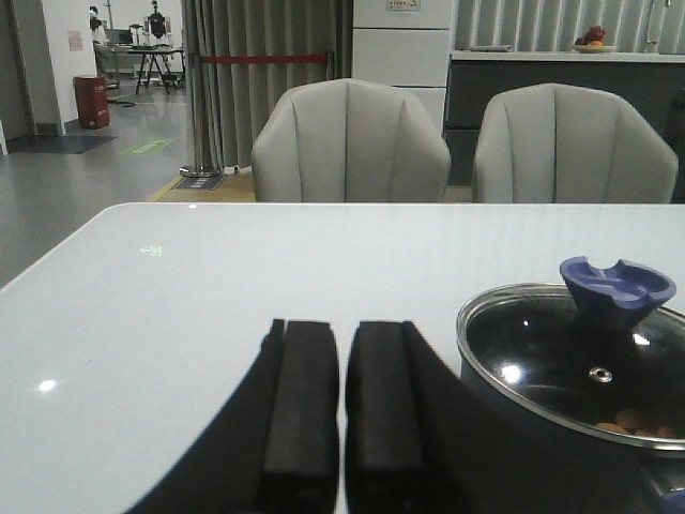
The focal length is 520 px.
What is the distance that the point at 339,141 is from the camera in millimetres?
1364

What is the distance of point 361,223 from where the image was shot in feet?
2.64

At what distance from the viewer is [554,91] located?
1.35m

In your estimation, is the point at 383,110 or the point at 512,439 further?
the point at 383,110

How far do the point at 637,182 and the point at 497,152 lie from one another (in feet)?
1.12

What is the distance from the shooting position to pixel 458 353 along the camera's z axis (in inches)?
18.72

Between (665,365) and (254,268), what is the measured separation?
1.458ft

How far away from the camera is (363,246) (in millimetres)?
714

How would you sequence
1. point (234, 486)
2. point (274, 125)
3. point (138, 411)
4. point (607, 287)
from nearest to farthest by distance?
1. point (234, 486)
2. point (607, 287)
3. point (138, 411)
4. point (274, 125)

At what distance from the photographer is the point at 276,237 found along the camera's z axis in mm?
742

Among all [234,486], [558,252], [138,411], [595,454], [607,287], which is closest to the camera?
[234,486]

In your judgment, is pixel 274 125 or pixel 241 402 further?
pixel 274 125

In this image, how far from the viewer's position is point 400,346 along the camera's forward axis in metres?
0.10

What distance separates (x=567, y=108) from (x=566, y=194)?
0.706 feet

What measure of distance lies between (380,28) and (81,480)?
3.03 metres

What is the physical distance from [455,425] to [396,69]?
319.9 cm

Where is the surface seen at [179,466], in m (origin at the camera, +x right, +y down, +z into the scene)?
(-0.021, 0.030, 0.068)

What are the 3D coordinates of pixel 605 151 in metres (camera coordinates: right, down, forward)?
(0.645, -0.201, 1.304)

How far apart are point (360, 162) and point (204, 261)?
0.77 metres

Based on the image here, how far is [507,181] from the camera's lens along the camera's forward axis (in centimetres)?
129.7

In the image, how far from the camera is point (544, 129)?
4.376 ft

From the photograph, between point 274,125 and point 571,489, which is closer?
point 571,489

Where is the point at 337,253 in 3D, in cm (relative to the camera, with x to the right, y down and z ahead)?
(-0.8, 2.7, 69.3)
